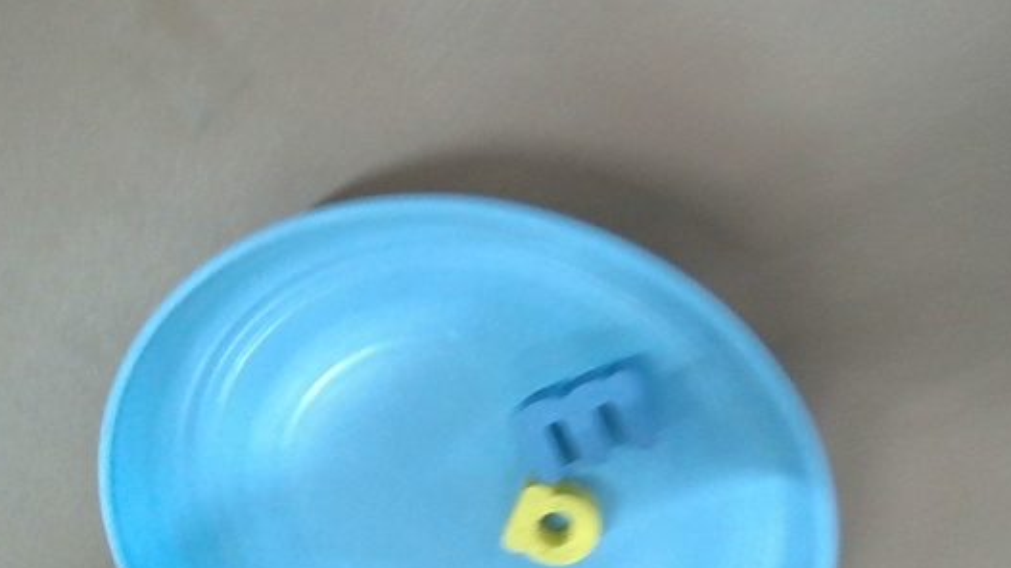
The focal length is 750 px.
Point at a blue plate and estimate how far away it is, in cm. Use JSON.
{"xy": [313, 465], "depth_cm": 21.5}
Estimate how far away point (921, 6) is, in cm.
15.7
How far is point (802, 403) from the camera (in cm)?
19.7
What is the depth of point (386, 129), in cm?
18.0
